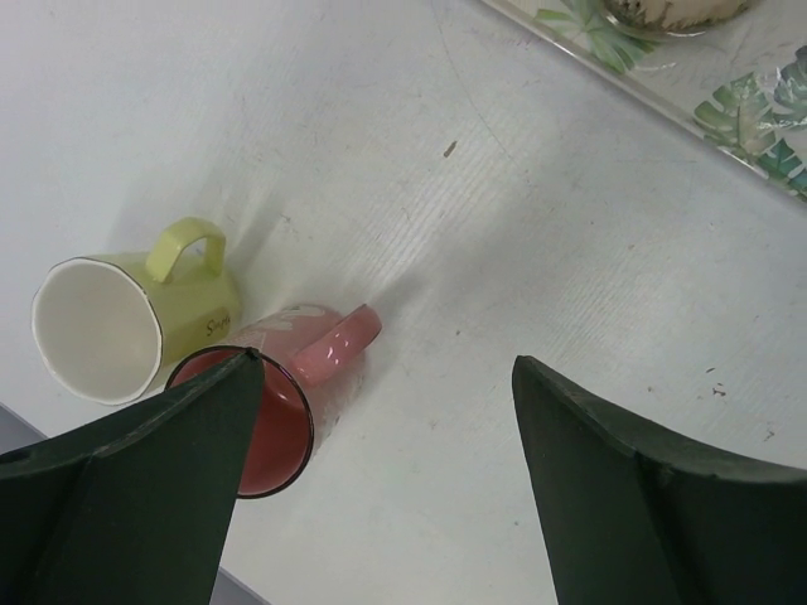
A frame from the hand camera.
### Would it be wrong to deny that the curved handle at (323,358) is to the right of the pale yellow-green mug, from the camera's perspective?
Yes.

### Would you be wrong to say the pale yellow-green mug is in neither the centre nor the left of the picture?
Yes.

